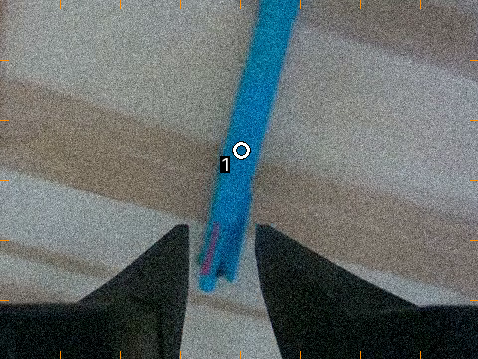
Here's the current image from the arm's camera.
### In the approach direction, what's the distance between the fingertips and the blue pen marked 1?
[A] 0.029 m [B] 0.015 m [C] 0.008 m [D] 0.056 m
A

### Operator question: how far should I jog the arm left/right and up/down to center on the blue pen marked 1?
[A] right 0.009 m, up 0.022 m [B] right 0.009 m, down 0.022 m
A

